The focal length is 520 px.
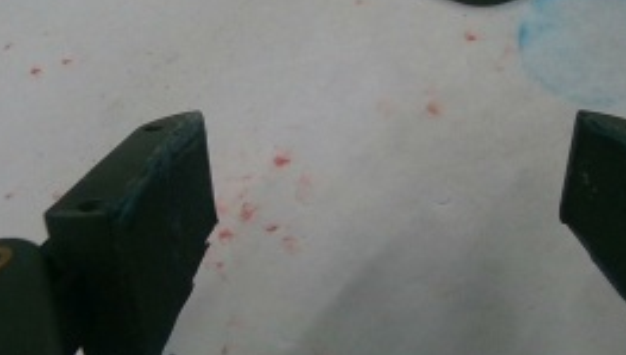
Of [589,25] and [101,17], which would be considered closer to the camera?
[589,25]

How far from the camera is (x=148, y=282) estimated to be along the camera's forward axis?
0.083 m

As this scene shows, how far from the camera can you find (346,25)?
0.171m

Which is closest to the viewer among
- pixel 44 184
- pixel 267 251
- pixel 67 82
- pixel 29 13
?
pixel 267 251

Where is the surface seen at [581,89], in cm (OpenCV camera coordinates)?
(7.4, -2.4, 13.6)

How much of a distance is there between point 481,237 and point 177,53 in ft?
0.401

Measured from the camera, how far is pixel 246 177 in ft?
0.494

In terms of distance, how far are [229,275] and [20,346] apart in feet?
0.253

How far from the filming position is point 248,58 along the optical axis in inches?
6.88

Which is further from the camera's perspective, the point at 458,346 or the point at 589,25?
the point at 589,25

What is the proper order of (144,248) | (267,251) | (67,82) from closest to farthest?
(144,248) → (267,251) → (67,82)

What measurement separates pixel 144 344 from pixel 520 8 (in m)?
0.140

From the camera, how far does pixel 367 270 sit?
12.7 centimetres

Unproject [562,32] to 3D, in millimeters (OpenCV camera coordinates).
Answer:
(74, -43, 147)

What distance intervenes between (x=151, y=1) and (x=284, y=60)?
0.069 m

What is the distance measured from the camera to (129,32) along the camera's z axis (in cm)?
19.8

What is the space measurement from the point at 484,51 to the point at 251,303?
0.098 metres

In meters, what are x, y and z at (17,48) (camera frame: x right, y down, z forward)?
(-0.113, -0.050, 0.211)

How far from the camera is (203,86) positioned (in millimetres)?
173

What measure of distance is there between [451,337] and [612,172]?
5.1cm

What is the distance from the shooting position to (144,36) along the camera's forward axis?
194mm

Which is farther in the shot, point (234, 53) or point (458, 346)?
point (234, 53)

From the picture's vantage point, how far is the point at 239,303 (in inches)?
5.20
